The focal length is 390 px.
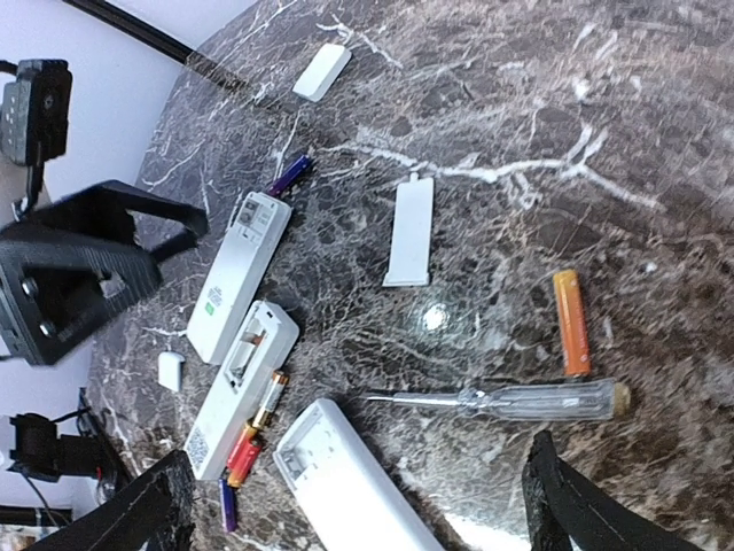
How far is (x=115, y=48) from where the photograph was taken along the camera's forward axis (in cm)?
60.9

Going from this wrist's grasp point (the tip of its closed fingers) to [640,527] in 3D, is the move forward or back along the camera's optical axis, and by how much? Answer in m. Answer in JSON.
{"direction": "back", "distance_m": 0.043}

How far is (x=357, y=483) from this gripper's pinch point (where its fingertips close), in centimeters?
9.4

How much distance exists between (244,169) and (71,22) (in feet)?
2.109

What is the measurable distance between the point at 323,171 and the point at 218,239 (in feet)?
0.451

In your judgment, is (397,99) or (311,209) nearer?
(397,99)

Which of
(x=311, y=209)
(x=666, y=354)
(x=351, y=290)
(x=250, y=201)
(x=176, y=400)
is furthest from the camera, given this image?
(x=176, y=400)

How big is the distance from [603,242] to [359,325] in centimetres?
13.6

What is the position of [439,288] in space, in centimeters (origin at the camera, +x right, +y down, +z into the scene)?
(4.2, 0.6, 19.4)

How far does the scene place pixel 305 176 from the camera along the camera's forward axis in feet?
0.949

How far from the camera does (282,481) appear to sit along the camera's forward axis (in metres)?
0.228

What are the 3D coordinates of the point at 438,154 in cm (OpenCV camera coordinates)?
(4.7, -7.0, 21.5)

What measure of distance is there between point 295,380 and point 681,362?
0.212 m

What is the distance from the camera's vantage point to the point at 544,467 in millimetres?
82

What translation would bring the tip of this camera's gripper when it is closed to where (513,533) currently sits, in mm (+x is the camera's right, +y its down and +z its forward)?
(68, 60, 43)

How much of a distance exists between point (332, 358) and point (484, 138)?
0.152 meters

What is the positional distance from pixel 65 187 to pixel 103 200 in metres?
0.547

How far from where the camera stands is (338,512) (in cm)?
17.4

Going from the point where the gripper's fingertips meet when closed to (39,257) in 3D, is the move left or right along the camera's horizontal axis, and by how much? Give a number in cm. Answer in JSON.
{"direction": "left", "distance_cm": 12.9}

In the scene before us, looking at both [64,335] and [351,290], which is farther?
[351,290]

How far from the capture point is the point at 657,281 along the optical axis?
127 mm

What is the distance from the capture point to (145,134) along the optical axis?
0.665 m

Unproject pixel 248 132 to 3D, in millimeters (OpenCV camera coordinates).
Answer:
(-111, -147, 374)

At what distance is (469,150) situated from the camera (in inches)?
7.93

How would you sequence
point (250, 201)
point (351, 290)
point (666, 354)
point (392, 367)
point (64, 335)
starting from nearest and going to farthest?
1. point (666, 354)
2. point (64, 335)
3. point (392, 367)
4. point (351, 290)
5. point (250, 201)

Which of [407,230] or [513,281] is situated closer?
[513,281]

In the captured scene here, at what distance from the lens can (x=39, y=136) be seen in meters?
0.134
